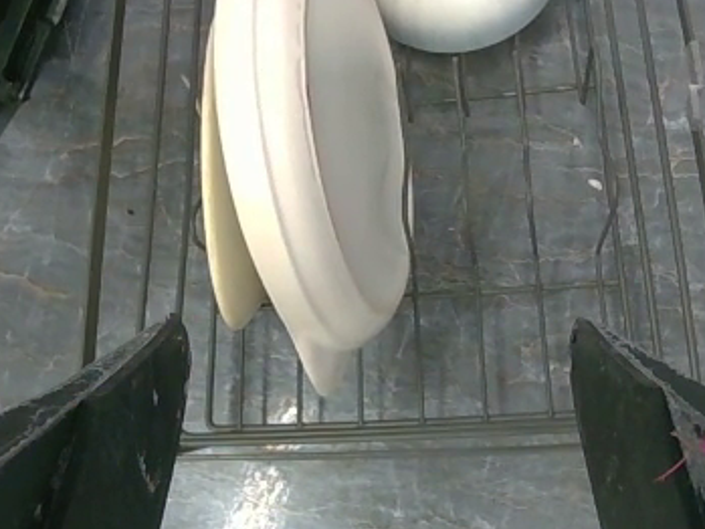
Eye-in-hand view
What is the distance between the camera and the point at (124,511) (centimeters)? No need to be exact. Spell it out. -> eleven centimetres
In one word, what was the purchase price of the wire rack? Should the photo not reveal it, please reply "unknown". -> Unknown
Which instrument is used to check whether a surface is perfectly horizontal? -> A spirit level
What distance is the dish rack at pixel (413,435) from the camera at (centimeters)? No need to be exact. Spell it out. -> forty centimetres
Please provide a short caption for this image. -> Pale dishes in a wire rack
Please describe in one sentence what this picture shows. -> Pale dishes stand in a dark wire rack on a grey, marble-patterned surface, with two dark gripper fingers visible at the lower left and lower right.
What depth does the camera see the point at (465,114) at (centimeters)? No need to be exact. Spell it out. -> forty-four centimetres
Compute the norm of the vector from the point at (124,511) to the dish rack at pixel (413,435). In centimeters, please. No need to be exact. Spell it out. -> twenty-nine centimetres
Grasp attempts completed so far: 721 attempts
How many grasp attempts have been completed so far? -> 721 attempts
